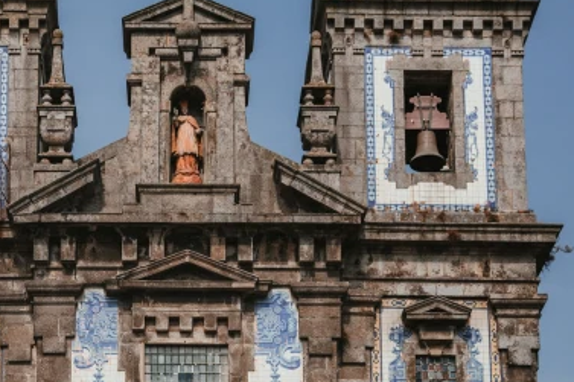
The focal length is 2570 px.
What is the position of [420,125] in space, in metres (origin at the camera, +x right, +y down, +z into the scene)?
(2.22, -1.09, 42.83)

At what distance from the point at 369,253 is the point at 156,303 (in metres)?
3.59

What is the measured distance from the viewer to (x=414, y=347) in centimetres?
4105

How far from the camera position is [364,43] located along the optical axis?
43102 mm

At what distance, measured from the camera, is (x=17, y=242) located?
41057 millimetres

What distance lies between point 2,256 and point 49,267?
88cm

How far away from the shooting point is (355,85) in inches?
1686

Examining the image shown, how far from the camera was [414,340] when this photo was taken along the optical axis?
41085 millimetres

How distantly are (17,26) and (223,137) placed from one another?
13.4ft

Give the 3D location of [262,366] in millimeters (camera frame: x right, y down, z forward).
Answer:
(-382, 2749, 40432)

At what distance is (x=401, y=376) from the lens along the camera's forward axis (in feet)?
134

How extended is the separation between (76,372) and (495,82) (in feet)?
28.4

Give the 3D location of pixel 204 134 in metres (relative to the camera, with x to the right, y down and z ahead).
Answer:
(-1.34, -0.92, 42.04)

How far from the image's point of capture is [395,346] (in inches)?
1615

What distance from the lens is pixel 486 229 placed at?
41.4 meters

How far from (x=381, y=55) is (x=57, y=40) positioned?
5.42 m

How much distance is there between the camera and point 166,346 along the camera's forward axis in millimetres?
40498

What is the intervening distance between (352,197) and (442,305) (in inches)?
90.7
